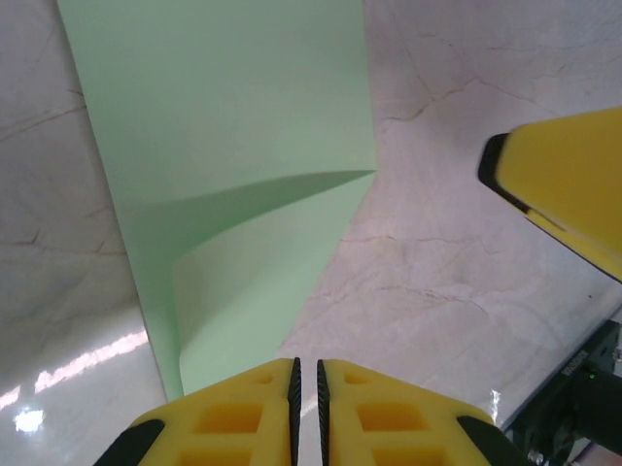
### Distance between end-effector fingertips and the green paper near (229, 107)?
about 8.2 centimetres

